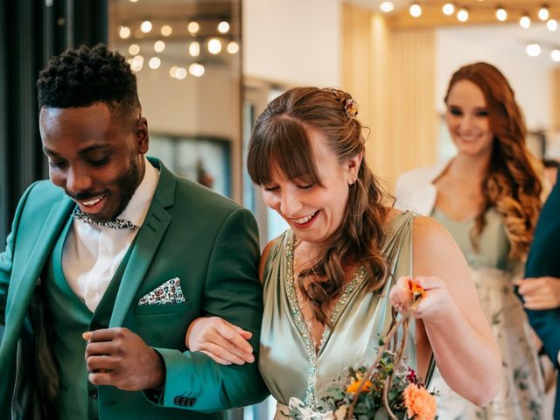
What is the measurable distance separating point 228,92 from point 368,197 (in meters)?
2.30

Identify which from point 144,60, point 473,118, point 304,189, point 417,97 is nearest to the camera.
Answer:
point 304,189

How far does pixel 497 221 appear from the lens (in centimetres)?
330

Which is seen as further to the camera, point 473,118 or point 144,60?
point 144,60

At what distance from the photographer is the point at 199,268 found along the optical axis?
2.01m

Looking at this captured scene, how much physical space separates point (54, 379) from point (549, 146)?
9760 mm

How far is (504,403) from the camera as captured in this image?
3.26m

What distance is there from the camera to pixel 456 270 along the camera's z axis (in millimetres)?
1889

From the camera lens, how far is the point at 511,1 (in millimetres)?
5516

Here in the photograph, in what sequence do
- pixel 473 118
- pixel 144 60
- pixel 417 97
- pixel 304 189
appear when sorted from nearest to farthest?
pixel 304 189, pixel 473 118, pixel 144 60, pixel 417 97

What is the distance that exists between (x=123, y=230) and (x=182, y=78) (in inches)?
89.3

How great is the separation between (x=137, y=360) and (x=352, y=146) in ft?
2.06

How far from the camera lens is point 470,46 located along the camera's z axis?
31.2 ft

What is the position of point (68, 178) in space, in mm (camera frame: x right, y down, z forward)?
(-432, -65, 1866)

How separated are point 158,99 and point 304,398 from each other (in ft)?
7.83

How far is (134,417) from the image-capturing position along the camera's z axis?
2.00 m

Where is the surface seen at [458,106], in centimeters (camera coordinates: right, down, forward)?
(66, -38, 337)

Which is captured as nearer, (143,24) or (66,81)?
(66,81)

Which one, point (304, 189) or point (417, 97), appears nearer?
point (304, 189)

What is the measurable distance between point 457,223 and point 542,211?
61 cm

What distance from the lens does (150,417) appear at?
201 centimetres

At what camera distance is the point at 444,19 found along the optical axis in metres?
7.42

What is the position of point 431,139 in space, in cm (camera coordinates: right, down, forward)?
(146, -68, 876)
